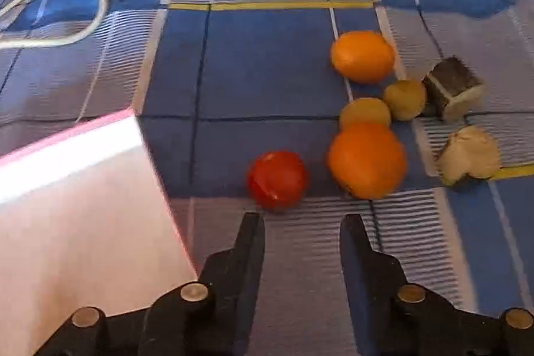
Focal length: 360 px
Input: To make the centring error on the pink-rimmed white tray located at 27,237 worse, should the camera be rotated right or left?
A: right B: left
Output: A
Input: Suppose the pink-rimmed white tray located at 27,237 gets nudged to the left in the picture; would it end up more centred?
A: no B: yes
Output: A
